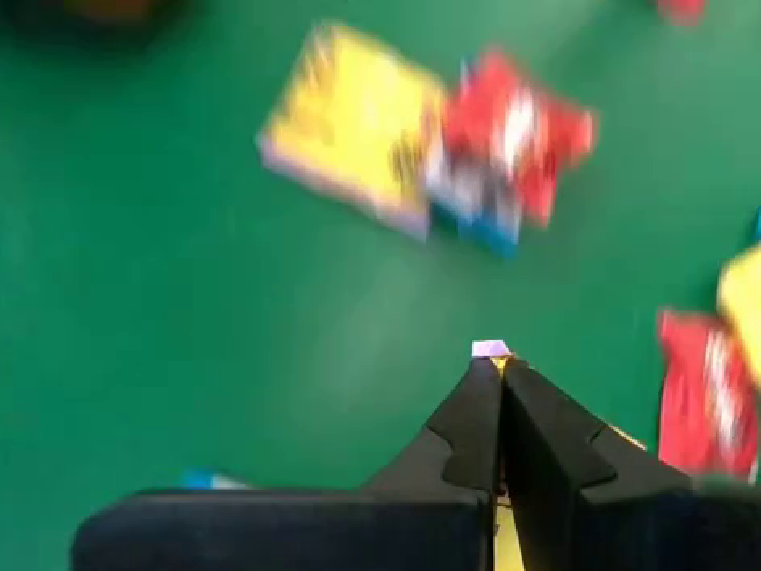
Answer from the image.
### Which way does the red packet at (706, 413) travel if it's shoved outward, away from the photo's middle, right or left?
right

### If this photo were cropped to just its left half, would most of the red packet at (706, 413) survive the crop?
no

